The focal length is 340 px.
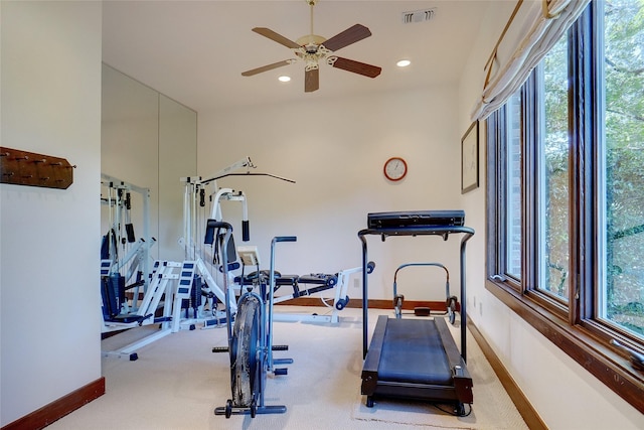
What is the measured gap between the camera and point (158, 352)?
10.2 ft

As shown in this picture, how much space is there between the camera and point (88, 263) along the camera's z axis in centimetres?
224

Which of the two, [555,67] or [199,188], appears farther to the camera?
[199,188]

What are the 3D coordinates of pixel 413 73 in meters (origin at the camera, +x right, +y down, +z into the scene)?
(1.08, -1.69, 4.07)

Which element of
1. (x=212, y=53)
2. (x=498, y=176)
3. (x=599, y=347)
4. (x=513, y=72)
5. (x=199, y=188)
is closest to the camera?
(x=599, y=347)

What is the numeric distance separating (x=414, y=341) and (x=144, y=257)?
2.95 meters

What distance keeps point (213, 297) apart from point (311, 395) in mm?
2427

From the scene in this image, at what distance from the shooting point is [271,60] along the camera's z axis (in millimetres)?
3713

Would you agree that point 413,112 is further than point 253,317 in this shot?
Yes

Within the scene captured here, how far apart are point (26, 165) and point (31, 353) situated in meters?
1.04

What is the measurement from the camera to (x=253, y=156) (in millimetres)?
5129

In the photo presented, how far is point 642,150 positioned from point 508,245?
1745 millimetres

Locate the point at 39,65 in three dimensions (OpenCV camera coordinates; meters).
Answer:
(-1.61, -0.85, 1.96)

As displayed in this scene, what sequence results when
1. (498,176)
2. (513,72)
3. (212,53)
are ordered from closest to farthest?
(513,72)
(498,176)
(212,53)

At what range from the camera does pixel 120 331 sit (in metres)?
3.75

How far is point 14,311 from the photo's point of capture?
1.81 meters

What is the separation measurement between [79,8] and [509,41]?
107 inches

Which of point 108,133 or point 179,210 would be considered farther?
point 179,210

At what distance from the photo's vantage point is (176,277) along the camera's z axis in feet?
11.9

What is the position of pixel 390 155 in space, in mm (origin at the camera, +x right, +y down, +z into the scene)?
(937, -807, 4645)

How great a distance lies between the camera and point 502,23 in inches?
96.1

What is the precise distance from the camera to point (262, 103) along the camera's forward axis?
504 cm

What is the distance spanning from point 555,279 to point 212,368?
2516 mm
